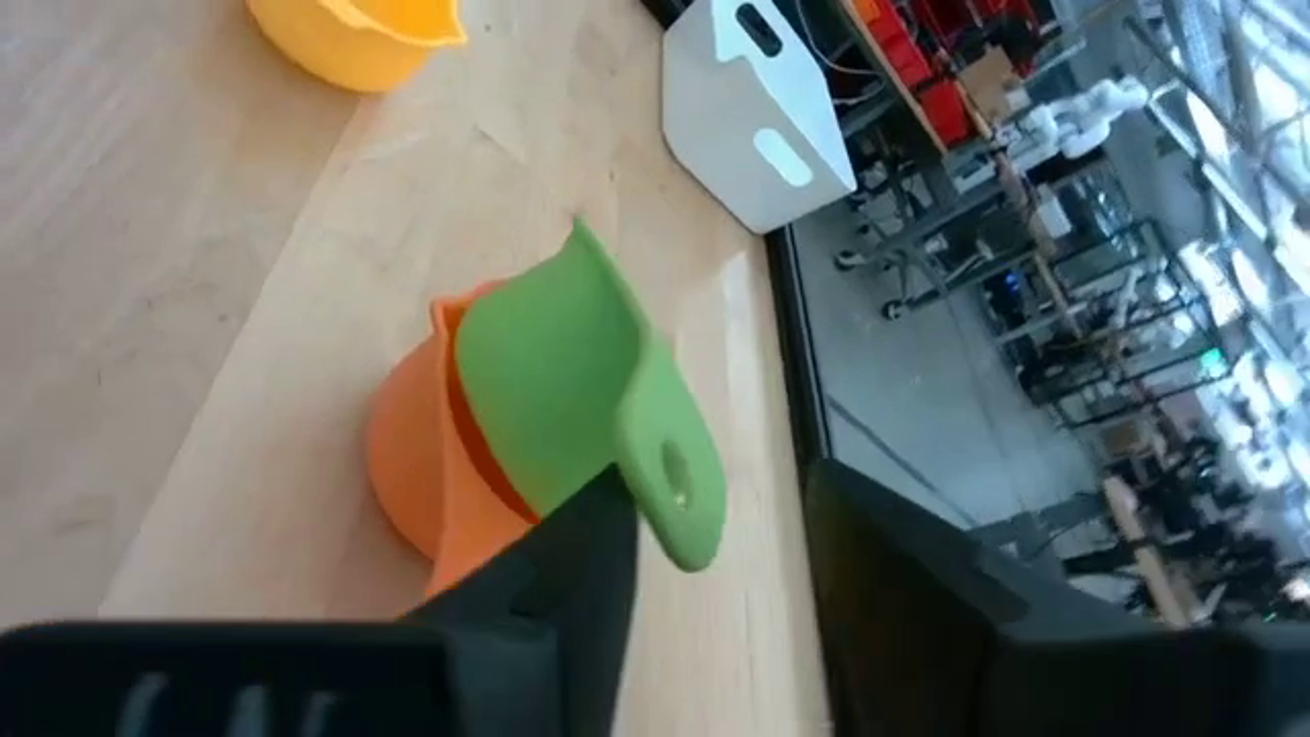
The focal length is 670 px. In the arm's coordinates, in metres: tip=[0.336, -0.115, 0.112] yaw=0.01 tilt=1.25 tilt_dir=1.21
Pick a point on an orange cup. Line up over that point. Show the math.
Orange cup: at (457, 510)
Where the gripper would land: (352, 657)
Error right in the image: about -0.011 m (measured parallel to the ground, though from here the point appears right of the landing spot)
Error up in the image: about 0.016 m
Image right, in the arm's axes = (cos(yaw), sin(yaw)) = (cos(0.01), sin(0.01)) = (1.000, 0.010)
Image up, in the arm's axes = (-sin(yaw), cos(yaw)) = (-0.010, 1.000)
Move = error right * image right + error up * image up = -0.011 * (1.000, 0.010) + 0.016 * (-0.010, 1.000) = (-0.011, 0.016) m
Goal = tip + move = (0.336, -0.115) + (-0.011, 0.016) = (0.325, -0.099) m
Length of the move = sqrt((-0.011)^2 + 0.016^2) = 0.019 m
Lined up before moving (within 0.02 m)? 0.019 < 0.02, so yes
